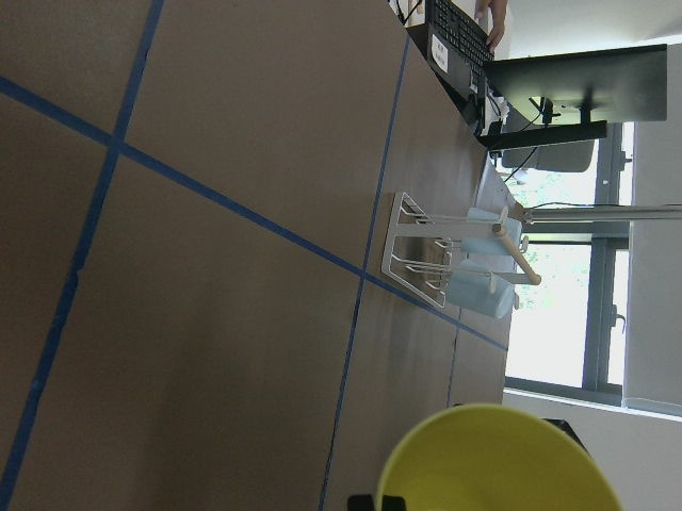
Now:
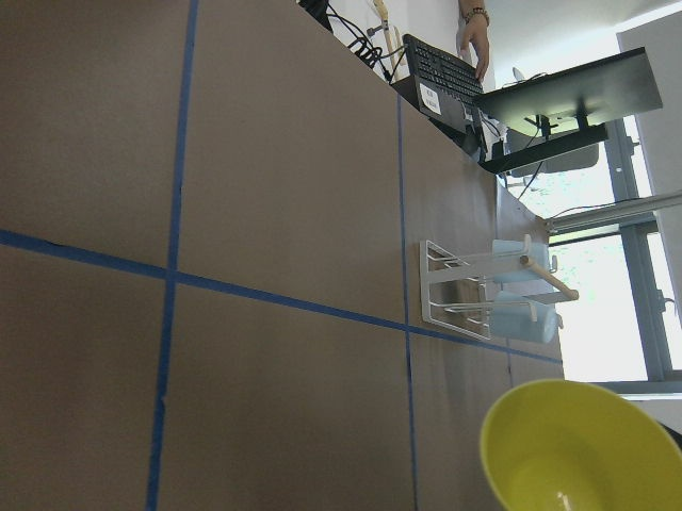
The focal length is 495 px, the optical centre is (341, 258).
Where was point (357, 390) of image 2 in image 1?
[297, 321]
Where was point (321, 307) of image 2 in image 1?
[277, 227]
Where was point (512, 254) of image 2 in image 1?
[485, 222]
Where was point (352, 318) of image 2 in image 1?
[308, 248]
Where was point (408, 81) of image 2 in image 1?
[421, 29]
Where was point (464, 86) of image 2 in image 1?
[475, 54]
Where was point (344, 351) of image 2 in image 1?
[292, 279]
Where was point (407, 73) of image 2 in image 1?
[422, 21]
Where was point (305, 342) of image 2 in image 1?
[252, 258]
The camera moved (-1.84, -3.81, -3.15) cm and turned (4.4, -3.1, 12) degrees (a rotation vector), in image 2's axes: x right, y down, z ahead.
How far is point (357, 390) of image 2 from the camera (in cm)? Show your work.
In image 1: (297, 321)
Lens distortion: small
With the camera's turn undone = (297, 321) rotated by (-4.4, 3.1, -12) degrees = (341, 365)
Shift in y = 365 − 390 = -25 px
Pixels from centre = 365 − 258 = 107 px
Depth = (focal length × move down − pixels from centre × move ahead) ÷ shift = (495 × (-3.81) − 107 × (-3.15)) ÷ (-25) = (-1885.95 − (-337.05)) ÷ (-25) = -1548.9 ÷ (-25) = 62.0 cm
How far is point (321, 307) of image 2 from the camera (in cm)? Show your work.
In image 1: (277, 227)
Lens distortion: small
With the camera's turn undone = (277, 227) rotated by (-4.4, 3.1, -12) degrees = (303, 276)
Shift in y = 276 − 307 = -31 px
Pixels from centre = 276 − 258 = 18 px
Depth = (focal length × move down − pixels from centre × move ahead) ÷ shift = (495 × (-3.81) − 18 × (-3.15)) ÷ (-31) = (-1885.95 − (-56.7)) ÷ (-31) = -1829.25 ÷ (-31) = 59.0 cm
